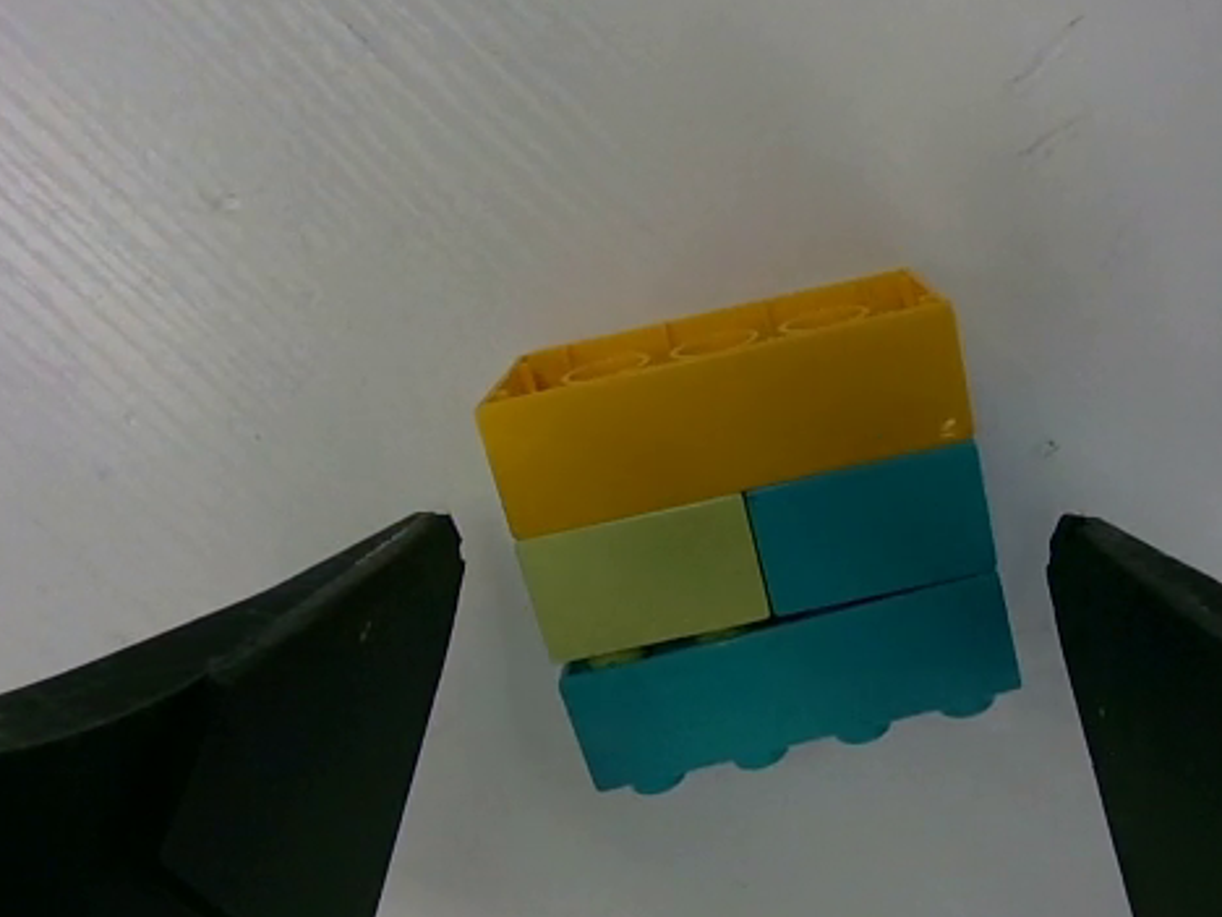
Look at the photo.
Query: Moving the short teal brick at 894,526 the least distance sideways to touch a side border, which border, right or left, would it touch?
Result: right
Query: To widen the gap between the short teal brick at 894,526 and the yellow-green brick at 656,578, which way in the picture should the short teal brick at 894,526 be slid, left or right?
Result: right
